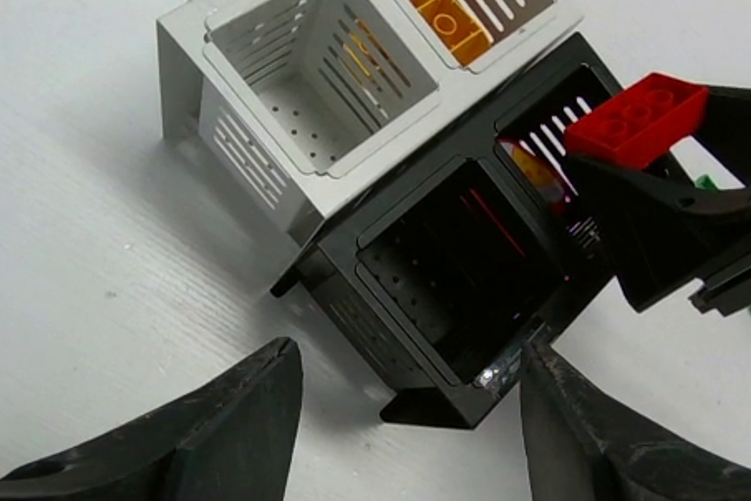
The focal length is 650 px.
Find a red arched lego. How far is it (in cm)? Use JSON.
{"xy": [634, 126], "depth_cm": 29.8}
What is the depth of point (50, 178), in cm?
35.7
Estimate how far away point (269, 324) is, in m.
0.387
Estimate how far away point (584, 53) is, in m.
0.343
